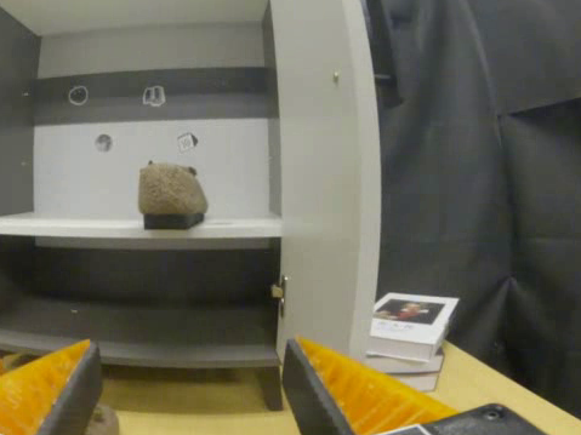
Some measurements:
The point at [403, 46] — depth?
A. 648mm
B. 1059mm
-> B
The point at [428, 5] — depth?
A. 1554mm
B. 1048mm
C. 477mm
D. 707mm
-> B
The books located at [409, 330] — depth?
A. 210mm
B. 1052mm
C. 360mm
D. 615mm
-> D
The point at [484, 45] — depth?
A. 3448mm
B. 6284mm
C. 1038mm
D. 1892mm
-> C
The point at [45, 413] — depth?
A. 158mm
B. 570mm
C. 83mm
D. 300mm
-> C
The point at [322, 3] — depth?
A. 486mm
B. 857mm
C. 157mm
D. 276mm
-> D
